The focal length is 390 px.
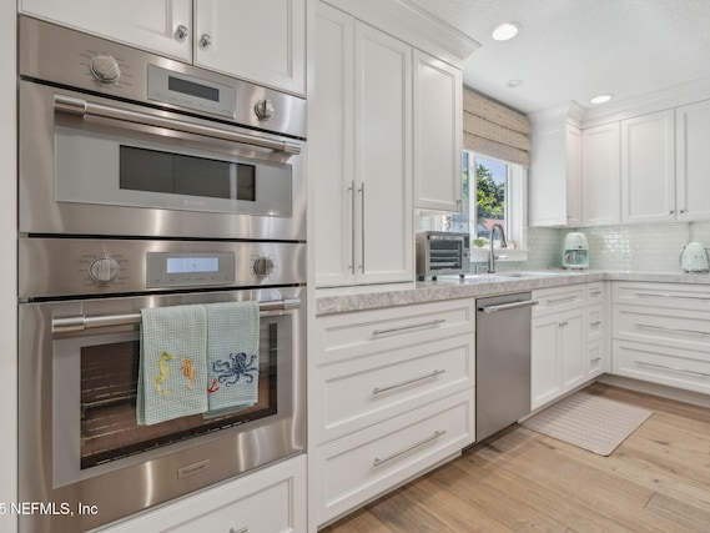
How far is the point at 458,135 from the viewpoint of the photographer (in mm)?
2360

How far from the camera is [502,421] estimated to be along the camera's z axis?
7.25 feet

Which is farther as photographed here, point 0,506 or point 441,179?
point 441,179

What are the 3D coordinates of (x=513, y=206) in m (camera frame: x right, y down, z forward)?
(1.52, -0.57, 3.71)

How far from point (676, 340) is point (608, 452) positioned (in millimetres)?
1341

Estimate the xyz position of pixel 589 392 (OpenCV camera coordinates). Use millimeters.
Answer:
(1911, 1026, 3136)

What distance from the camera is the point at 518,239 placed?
369cm

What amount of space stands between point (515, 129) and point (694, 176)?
1.43 metres

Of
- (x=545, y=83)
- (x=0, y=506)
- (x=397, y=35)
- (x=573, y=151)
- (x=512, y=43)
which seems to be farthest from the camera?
(x=573, y=151)

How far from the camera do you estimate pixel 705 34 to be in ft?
7.61

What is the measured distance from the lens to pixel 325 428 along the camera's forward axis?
143 centimetres

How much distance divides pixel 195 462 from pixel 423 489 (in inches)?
46.8

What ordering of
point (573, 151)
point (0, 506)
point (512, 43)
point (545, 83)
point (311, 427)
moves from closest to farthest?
1. point (0, 506)
2. point (311, 427)
3. point (512, 43)
4. point (545, 83)
5. point (573, 151)

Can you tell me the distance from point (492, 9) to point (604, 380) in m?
3.07

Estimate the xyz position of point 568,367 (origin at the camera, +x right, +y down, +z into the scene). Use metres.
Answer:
(1.54, 0.73, 2.78)

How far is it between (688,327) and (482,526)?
2.39 m

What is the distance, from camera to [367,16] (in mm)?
1878

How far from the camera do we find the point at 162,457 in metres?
1.03

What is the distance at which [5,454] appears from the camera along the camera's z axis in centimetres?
83

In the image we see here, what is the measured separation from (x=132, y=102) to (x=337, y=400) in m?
1.15

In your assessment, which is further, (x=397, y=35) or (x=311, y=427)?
(x=397, y=35)

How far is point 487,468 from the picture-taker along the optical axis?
201 cm
